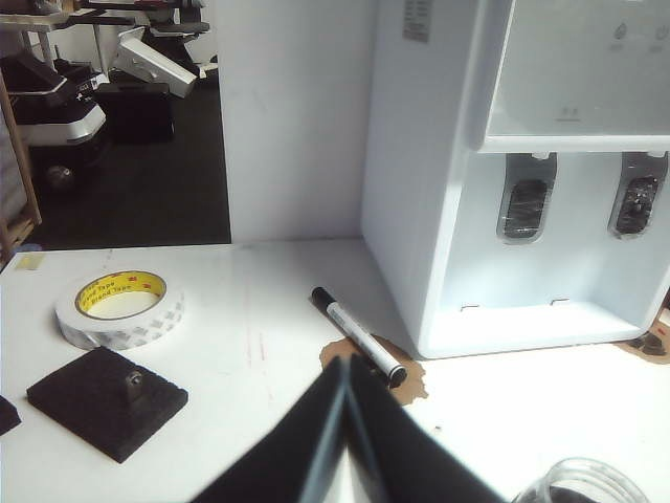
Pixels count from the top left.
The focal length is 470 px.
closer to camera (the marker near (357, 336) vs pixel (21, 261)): The marker near (357, 336)
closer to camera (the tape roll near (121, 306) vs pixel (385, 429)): Pixel (385, 429)
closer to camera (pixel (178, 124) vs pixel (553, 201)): Pixel (553, 201)
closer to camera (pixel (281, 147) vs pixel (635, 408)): Pixel (635, 408)
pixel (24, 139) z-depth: 2195 millimetres
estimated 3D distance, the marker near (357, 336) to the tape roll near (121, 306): 251 millimetres
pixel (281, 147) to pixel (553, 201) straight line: 314 millimetres
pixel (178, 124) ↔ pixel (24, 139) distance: 1135 millimetres
